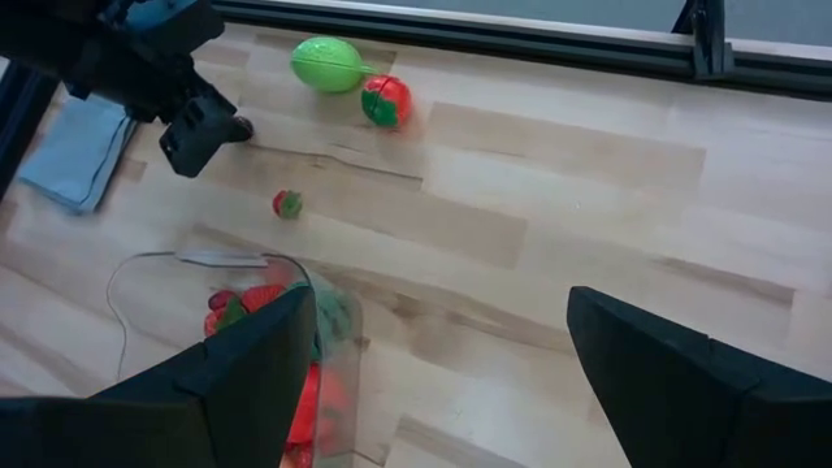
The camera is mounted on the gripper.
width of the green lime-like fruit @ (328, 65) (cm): 6.7
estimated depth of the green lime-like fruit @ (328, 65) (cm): 38.3
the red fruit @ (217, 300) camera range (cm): 37.9
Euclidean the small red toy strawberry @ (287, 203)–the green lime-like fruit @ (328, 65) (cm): 13.0
